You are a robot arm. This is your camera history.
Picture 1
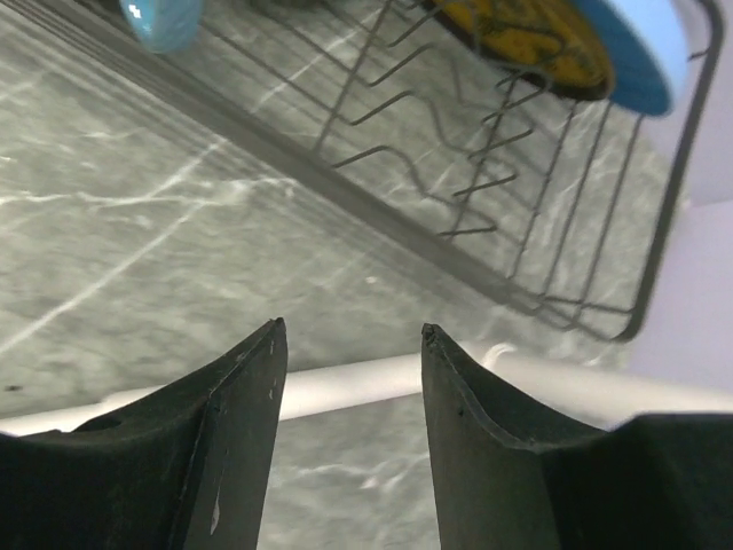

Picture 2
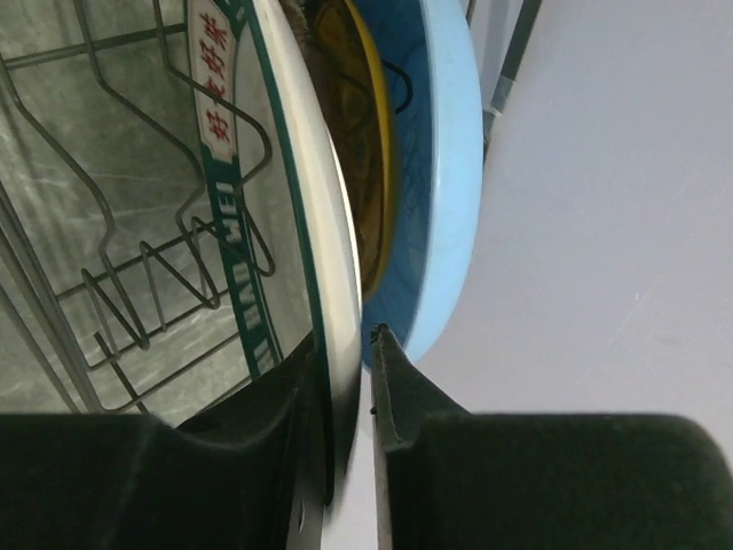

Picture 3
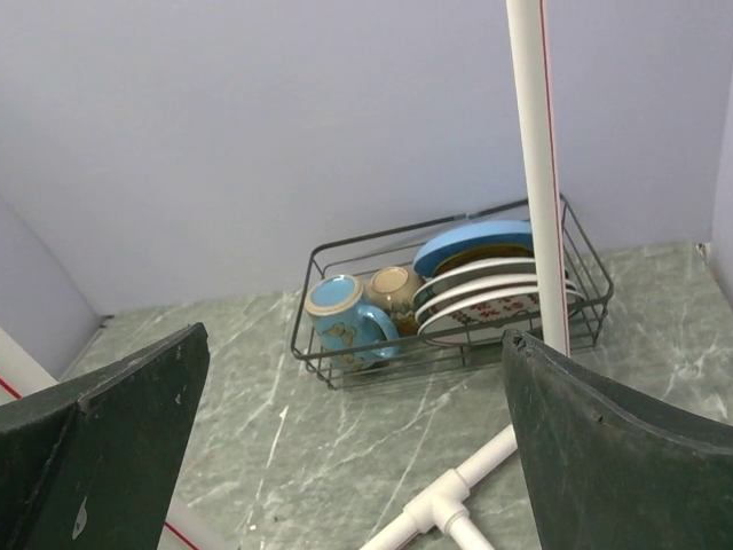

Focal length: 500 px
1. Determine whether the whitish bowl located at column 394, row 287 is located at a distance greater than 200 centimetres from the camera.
No
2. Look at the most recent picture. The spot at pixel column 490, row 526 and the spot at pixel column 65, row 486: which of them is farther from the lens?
The spot at pixel column 490, row 526
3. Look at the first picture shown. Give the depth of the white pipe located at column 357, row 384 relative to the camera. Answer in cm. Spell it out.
Thirty centimetres
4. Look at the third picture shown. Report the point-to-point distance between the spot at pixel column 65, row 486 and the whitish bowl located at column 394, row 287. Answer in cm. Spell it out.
Sixty-five centimetres
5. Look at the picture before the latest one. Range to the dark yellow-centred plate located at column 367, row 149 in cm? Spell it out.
Nineteen centimetres
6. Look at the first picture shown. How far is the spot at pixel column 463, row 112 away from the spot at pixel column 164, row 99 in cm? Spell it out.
Twenty-one centimetres
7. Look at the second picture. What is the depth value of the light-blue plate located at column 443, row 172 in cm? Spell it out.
Sixteen centimetres
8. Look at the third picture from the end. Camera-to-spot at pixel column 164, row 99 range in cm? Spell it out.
Twenty-seven centimetres
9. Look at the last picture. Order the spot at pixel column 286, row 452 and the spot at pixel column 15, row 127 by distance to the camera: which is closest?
The spot at pixel column 286, row 452
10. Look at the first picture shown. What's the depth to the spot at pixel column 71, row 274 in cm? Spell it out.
Twenty-five centimetres
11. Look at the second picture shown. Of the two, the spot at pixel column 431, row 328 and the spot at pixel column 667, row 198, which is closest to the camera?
The spot at pixel column 431, row 328
